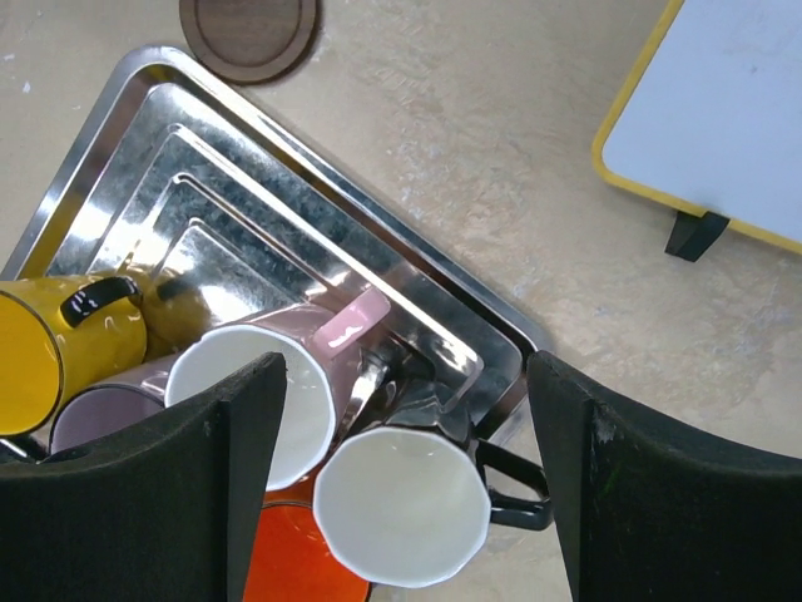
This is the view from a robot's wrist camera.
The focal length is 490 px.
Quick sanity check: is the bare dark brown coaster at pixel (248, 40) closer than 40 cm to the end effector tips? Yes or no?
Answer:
yes
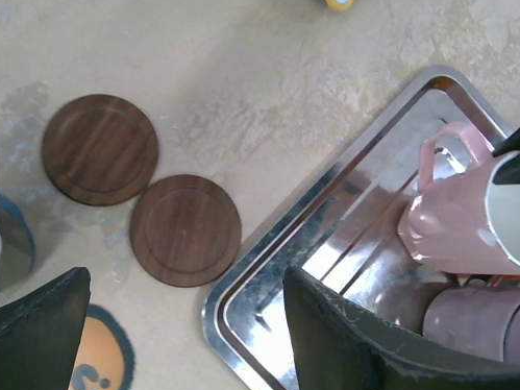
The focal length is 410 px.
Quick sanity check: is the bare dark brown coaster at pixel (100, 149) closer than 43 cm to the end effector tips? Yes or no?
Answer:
yes
